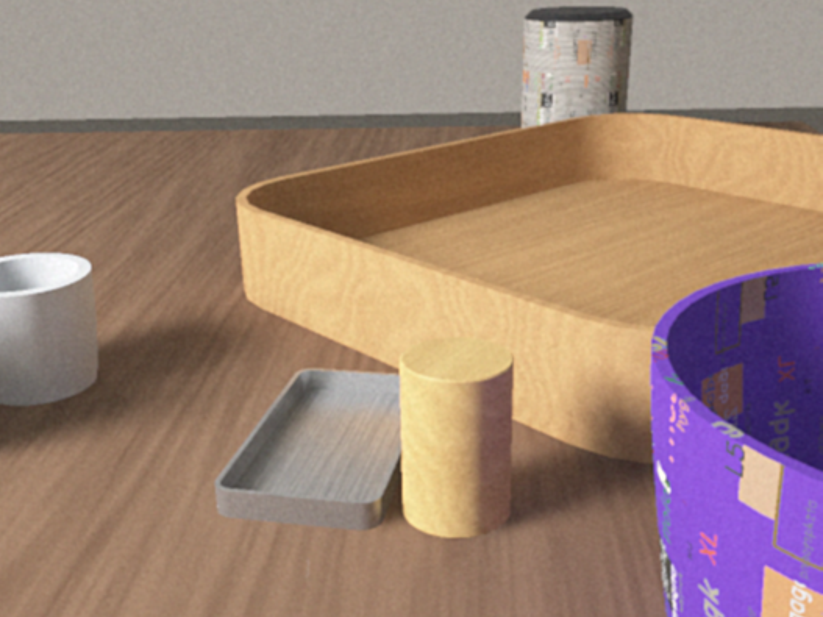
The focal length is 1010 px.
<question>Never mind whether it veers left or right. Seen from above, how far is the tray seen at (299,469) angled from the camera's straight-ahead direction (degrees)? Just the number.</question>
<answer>12</answer>
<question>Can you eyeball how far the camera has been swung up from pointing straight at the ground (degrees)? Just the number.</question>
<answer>70</answer>
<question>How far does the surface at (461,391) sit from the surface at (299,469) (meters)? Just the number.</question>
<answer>0.082</answer>
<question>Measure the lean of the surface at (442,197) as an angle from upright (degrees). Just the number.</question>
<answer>0</answer>
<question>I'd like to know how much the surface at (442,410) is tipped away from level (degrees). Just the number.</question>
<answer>90</answer>
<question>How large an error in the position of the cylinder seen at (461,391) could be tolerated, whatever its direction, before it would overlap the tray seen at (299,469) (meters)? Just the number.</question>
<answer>0.005</answer>
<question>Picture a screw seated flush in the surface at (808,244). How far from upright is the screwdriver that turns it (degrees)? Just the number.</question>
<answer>0</answer>
